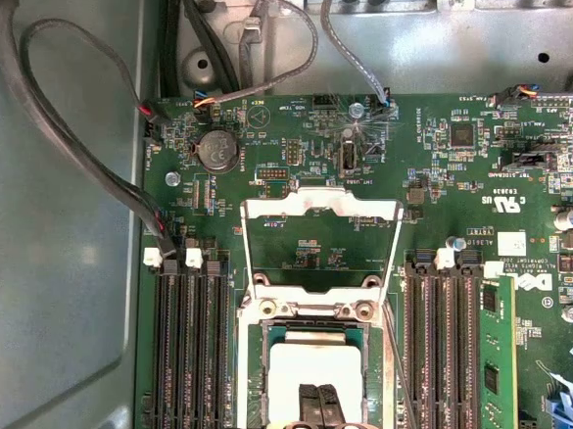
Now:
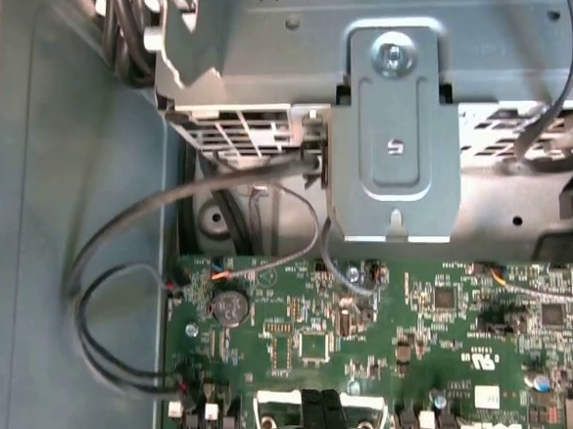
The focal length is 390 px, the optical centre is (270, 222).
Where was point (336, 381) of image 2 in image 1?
[338, 230]
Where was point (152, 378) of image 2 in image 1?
[120, 189]
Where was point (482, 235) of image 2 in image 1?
[502, 74]
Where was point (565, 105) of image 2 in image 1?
out of view
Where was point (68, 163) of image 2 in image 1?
out of view
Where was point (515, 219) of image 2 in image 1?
[541, 56]
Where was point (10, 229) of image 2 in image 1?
out of view
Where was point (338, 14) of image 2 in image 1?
out of view
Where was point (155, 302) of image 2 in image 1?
[130, 139]
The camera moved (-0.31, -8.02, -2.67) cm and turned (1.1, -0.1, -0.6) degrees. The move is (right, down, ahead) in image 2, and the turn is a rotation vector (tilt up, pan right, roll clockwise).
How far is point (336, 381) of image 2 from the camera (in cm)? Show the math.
In image 1: (338, 230)
Lens distortion: small
Corrected for the turn = (338, 230) rotated by (-1.1, 0.1, 0.6) degrees = (339, 238)
Disparity in y = 238 − 381 = -143 px
Pixels from centre = 238 − 222 = 16 px
Depth = (focal length × move down − pixels from centre × move ahead) ÷ disparity = (390 × (-8.02) − 16 × (-2.67)) ÷ (-143) = (-3127.8 − (-42.72)) ÷ (-143) = -3085.08 ÷ (-143) = 21.6 cm
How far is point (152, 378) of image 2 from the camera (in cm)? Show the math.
In image 1: (120, 189)
Lens distortion: small
Corrected for the turn = (120, 189) rotated by (-1.1, 0.1, 0.6) degrees = (121, 195)
Disparity in y = 195 − 378 = -183 px
Pixels from centre = 195 − 222 = -27 px
Depth = (focal length × move down − pixels from centre × move ahead) ÷ disparity = (390 × (-8.02) − (-27) × (-2.67)) ÷ (-183) = (-3127.8 − 72.09) ÷ (-183) = -3199.89 ÷ (-183) = 17.5 cm
